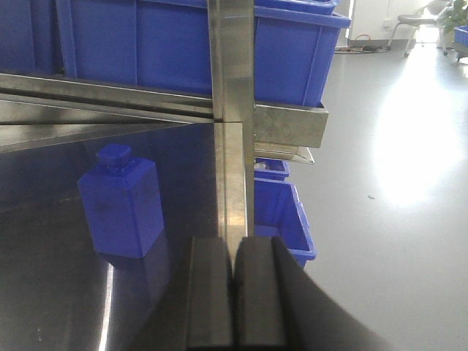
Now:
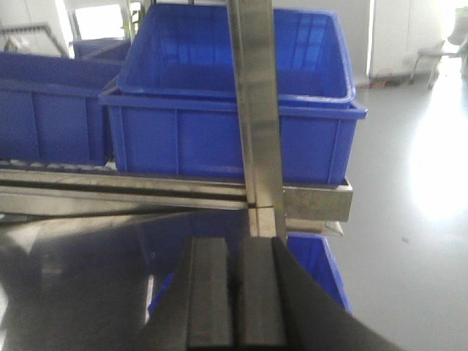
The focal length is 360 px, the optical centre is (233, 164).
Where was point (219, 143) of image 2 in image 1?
[185, 50]
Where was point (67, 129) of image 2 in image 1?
[8, 25]
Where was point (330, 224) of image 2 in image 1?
[302, 152]
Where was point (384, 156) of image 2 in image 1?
[356, 117]
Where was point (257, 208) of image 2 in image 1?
[223, 122]
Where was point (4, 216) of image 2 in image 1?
out of view
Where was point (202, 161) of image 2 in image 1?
[165, 71]
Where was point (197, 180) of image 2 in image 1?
[159, 92]
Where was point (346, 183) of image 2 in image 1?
[322, 106]
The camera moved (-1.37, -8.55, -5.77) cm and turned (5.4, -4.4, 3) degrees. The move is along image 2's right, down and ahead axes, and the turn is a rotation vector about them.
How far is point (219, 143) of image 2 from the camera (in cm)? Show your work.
Match in image 1: (185, 50)
Lens distortion: small
Without the rotation = (185, 50) rotated by (-5.4, 4.4, -3) degrees = (209, 89)
Disparity in y = 89 − 143 = -54 px
Pixels from centre = 89 − 164 = -75 px
Depth = (focal length × move down − pixels from centre × move ahead) / disparity = (360 × (-8.55) − (-75) × (-5.77)) / (-54) = (-3078 − 432.75) / (-54) = -3510.75 / (-54) = 65.0 cm
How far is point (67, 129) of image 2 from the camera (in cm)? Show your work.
Match in image 1: (8, 25)
Lens distortion: small
Without the rotation = (8, 25) rotated by (-5.4, 4.4, -3) degrees = (45, 78)
Disparity in y = 78 − 129 = -51 px
Pixels from centre = 78 − 164 = -86 px
Depth = (focal length × move down − pixels from centre × move ahead) / disparity = (360 × (-8.55) − (-86) × (-5.77)) / (-51) = (-3078 − 496.22) / (-51) = -3574.22 / (-51) = 70.1 cm
